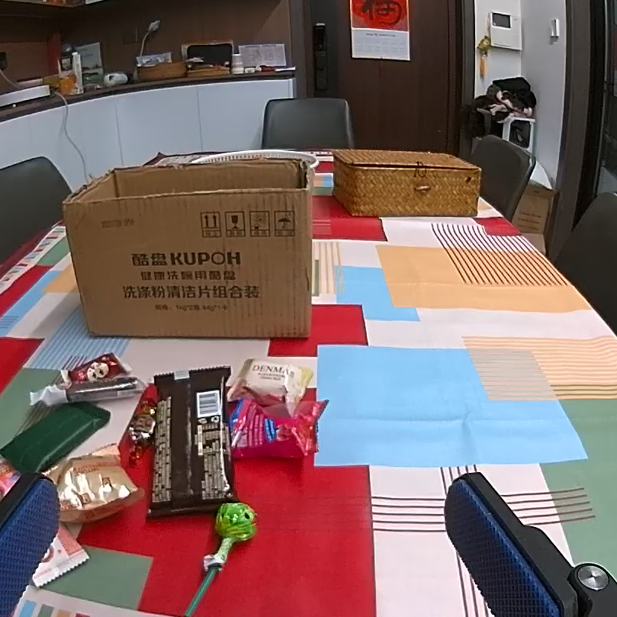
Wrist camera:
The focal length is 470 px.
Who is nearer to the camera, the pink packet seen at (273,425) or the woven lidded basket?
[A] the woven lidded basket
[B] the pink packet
[B] the pink packet

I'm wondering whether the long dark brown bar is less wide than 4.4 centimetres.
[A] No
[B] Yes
[A] No

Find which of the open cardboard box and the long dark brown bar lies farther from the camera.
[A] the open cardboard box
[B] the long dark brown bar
[A] the open cardboard box

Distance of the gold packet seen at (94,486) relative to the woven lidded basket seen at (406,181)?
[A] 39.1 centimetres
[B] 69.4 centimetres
[B] 69.4 centimetres

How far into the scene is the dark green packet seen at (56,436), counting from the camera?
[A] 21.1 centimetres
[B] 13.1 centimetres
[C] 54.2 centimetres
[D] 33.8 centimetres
[D] 33.8 centimetres

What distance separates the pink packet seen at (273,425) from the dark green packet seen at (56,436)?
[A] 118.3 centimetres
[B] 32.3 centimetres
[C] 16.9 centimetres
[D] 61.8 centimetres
[C] 16.9 centimetres

